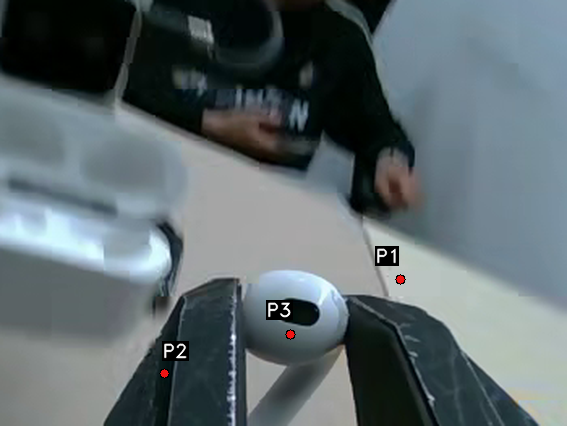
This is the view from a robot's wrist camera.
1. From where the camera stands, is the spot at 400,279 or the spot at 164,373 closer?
The spot at 164,373
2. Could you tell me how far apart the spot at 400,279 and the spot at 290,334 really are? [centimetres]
62.5 centimeters
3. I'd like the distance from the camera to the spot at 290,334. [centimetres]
9.2 centimeters
